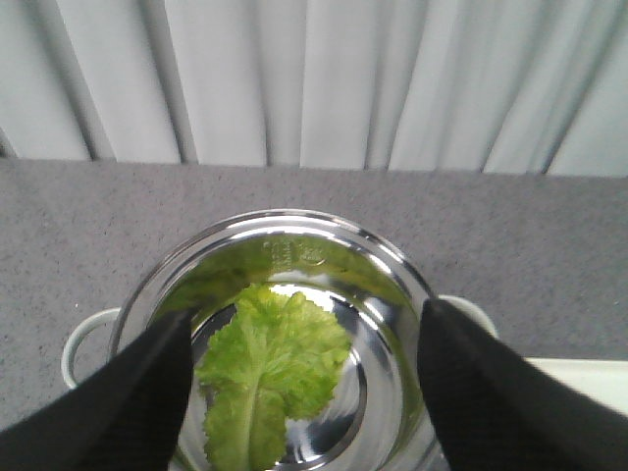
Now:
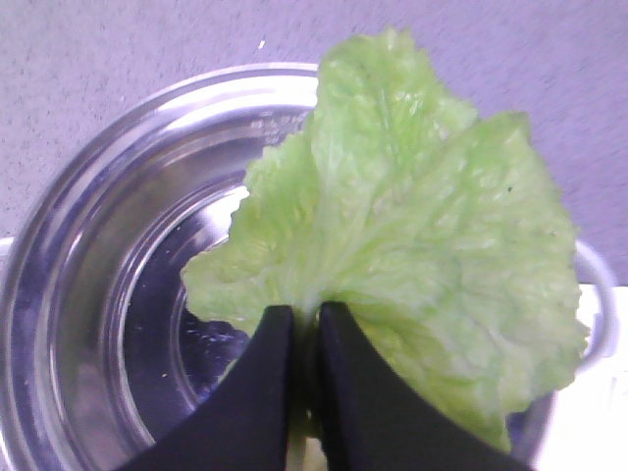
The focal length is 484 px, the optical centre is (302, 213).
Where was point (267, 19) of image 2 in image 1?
[272, 195]
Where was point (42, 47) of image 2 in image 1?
[121, 216]
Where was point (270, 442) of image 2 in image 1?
on the gripper
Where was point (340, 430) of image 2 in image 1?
on the gripper
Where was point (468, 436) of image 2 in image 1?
on the gripper
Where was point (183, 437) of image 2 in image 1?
on the gripper
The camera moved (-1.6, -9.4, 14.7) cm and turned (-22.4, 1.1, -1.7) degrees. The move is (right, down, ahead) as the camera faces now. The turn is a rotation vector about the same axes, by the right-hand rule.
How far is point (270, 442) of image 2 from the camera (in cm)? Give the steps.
Match in image 1: it moves with the camera, so can't triangulate
Estimated depth: about 6.5 cm
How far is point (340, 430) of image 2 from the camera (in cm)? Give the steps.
Match in image 1: it moves with the camera, so can't triangulate
Estimated depth: about 7.7 cm
